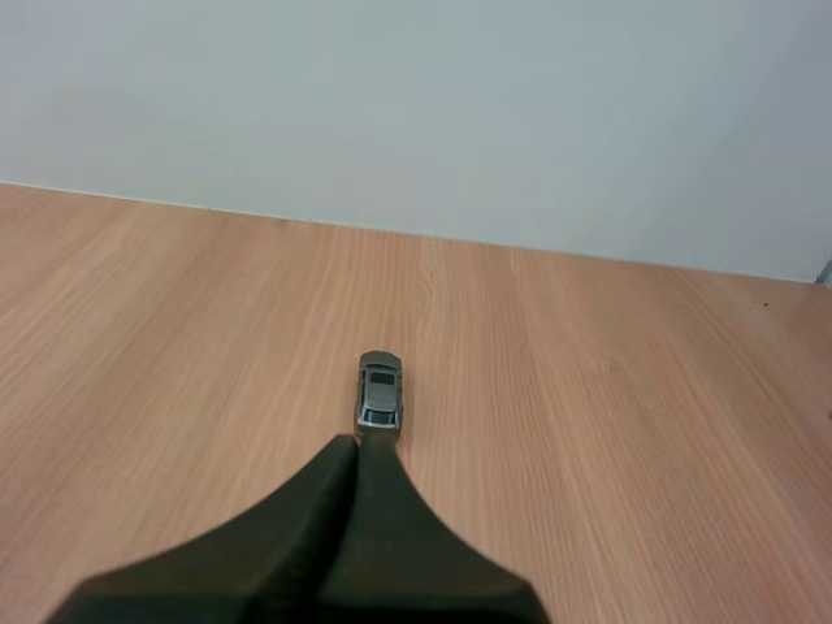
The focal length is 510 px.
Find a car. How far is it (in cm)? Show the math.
Location: (380, 410)
Endpoints: (358, 395), (402, 395)
Apparent size = 402 − 358 = 44 px
Real size ≈ 2.5 cm
Depth = focal length × real size ÷ apparent size = 510 × 2.5 ÷ 44 = 29.0 cm
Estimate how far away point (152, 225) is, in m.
0.437
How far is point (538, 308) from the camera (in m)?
0.409
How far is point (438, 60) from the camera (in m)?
0.396
